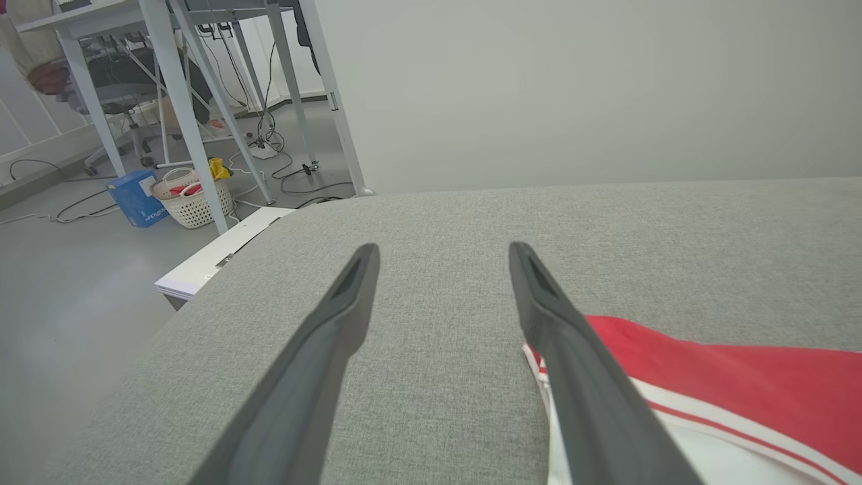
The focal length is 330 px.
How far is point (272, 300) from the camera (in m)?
0.31
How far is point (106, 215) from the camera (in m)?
1.71
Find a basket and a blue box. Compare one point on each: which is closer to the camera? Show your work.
Basket: at (186, 207), depth ~ 124.4 cm
Blue box: at (142, 207), depth ~ 137.1 cm
Compare the depths: 124.4 < 137.1
Answer: basket
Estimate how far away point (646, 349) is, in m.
0.19
